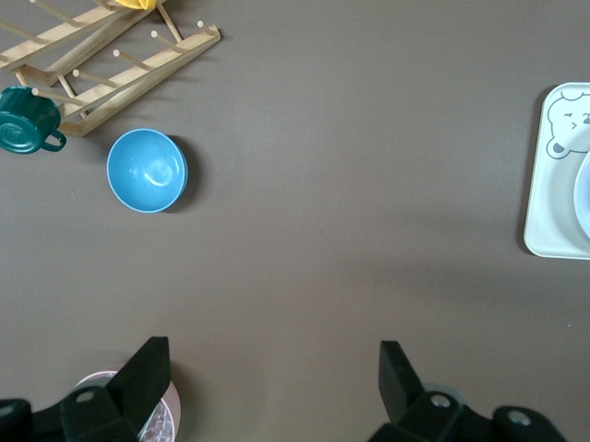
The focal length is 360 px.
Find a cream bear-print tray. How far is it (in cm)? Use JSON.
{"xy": [554, 234], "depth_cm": 56.4}
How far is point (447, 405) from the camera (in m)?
0.10
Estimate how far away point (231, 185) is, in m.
0.61
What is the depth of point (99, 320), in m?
0.68
